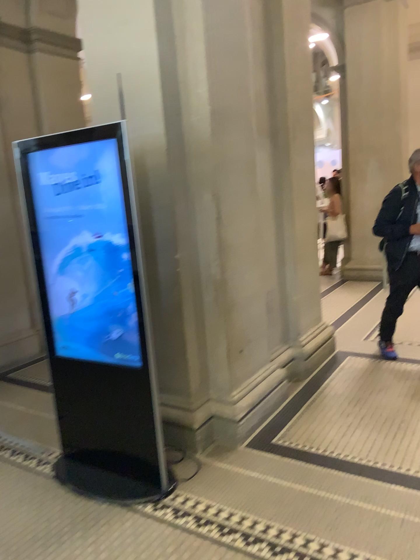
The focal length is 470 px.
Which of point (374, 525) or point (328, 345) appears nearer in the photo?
point (374, 525)

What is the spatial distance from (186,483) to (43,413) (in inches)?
58.0

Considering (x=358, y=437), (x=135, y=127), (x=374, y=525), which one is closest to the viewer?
(x=374, y=525)

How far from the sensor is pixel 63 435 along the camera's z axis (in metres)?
2.70

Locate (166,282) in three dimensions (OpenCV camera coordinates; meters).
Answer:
(-0.26, 0.02, 2.69)

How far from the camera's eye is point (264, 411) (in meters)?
3.06

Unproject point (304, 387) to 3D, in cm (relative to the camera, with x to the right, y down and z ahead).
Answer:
(69, 80, 344)

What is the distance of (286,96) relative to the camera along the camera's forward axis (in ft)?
11.3

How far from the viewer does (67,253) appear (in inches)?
94.6

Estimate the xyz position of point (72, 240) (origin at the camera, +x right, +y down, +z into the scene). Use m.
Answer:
(-0.71, -0.19, 2.38)

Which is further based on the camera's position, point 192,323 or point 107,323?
point 192,323

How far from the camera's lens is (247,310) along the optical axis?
2.98 meters

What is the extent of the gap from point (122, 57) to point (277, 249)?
1727 millimetres

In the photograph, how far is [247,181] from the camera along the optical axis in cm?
296

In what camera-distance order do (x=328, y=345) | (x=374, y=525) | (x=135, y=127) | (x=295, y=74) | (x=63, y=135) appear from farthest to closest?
(x=328, y=345), (x=295, y=74), (x=135, y=127), (x=63, y=135), (x=374, y=525)

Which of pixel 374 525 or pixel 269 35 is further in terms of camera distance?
pixel 269 35

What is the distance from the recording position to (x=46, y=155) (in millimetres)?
2361

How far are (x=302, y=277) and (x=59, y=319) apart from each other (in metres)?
2.07

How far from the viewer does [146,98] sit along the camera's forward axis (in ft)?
8.19

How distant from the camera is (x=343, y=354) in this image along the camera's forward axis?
406cm

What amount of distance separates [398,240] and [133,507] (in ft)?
8.25

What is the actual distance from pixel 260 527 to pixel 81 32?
2.75m

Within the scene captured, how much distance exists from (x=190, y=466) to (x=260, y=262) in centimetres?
135
